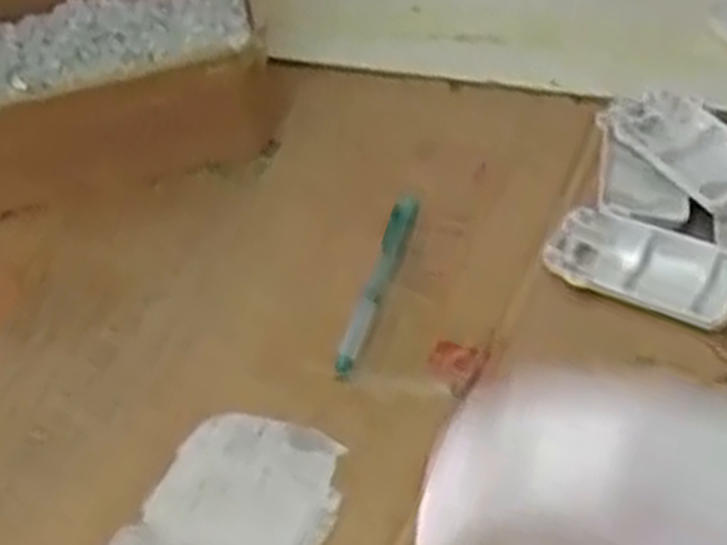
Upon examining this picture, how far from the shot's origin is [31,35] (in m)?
0.806

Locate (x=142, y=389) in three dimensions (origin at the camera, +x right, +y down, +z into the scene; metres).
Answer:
(-0.103, 0.055, 0.594)

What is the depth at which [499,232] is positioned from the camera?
0.625m

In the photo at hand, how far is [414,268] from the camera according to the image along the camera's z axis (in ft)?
2.036

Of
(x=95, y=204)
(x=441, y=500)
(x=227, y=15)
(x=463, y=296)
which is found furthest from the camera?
(x=227, y=15)

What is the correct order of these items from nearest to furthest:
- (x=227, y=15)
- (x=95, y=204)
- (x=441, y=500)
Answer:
(x=441, y=500)
(x=95, y=204)
(x=227, y=15)

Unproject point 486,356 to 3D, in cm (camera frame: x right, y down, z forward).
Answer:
(5.7, 3.9, 57.4)

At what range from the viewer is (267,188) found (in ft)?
2.250

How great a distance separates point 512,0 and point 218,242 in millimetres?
248

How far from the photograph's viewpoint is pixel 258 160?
0.708 m

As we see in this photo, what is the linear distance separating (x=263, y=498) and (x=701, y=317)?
0.213m

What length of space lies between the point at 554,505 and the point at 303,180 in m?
0.335

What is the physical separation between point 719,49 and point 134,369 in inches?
14.55

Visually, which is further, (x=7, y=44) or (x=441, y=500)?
(x=7, y=44)

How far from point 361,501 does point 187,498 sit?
0.254 feet

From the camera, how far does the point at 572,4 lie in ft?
2.422

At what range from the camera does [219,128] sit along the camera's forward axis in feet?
2.289

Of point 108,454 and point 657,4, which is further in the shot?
point 657,4

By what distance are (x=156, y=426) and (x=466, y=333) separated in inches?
5.88

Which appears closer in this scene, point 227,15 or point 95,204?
point 95,204

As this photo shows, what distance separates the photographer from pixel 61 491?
0.552 meters

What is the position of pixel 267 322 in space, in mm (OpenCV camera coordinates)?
(-46, 24, 607)

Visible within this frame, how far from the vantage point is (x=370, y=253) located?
2.068ft
